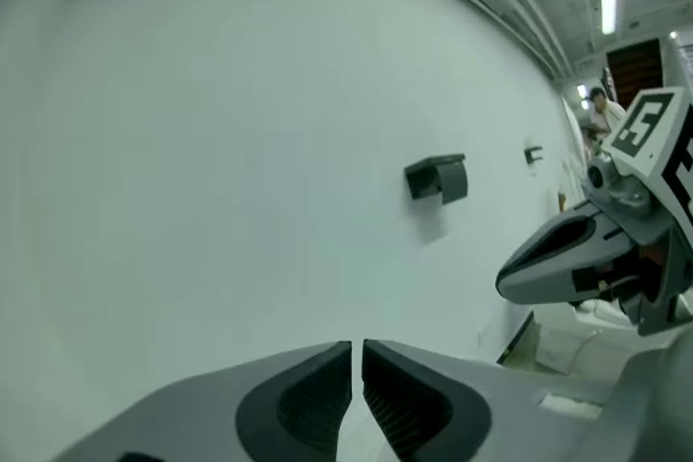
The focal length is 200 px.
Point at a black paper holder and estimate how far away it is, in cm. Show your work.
Position in the image: (437, 178)
Edge pixels: (433, 156), (438, 197)
Size in pixels = sqrt((438 - 433)^2 + (197 - 156)^2) = 41 px
Physical size ≈ 10.8 cm
Depth = focal length * physical size / size in pixels = 200 * 10.8 / 41 = 52.7 cm
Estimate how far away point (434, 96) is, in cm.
62.9
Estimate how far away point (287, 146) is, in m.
0.413
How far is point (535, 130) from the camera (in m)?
1.187
